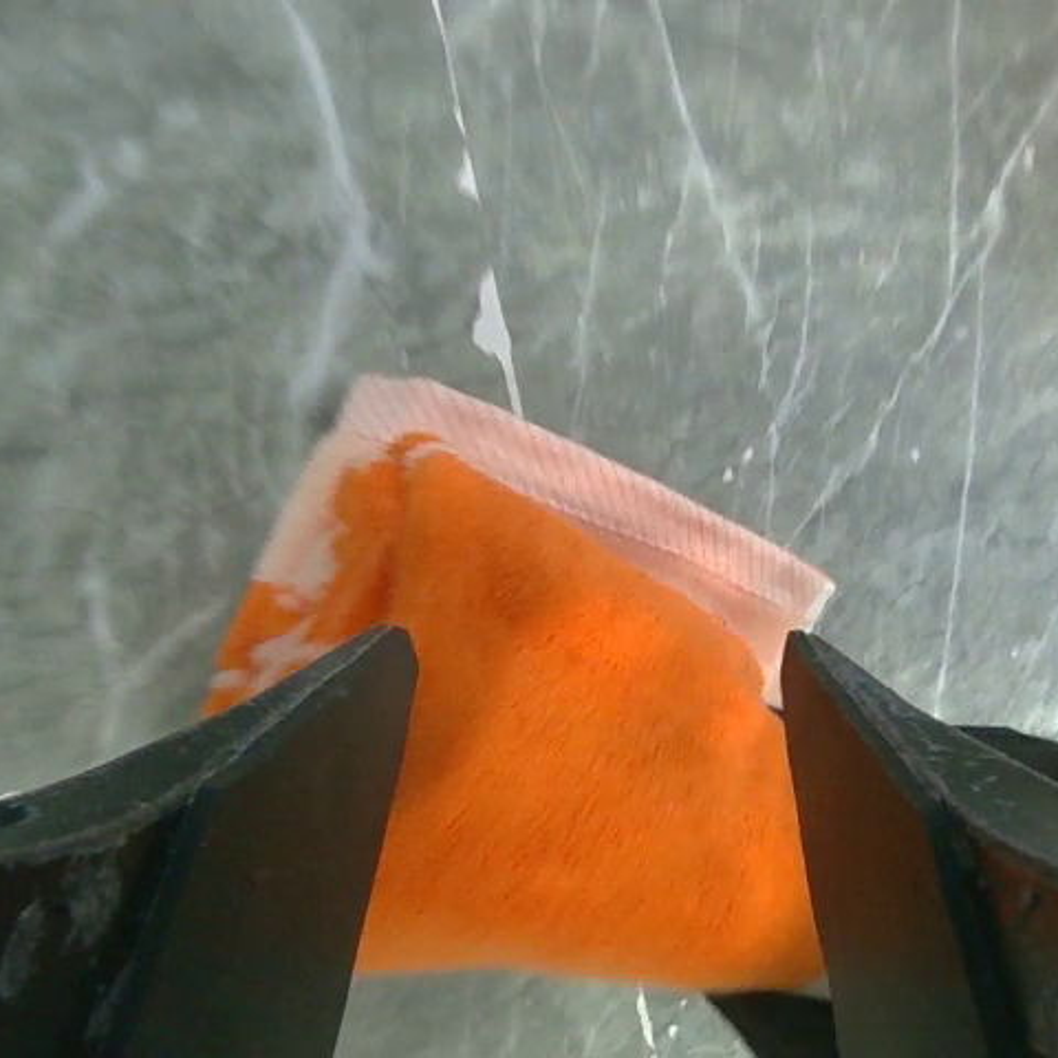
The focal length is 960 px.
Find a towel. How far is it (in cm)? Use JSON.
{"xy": [591, 854], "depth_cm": 18.7}
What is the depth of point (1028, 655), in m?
0.406
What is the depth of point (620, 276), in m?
0.271
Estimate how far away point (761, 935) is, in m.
0.203
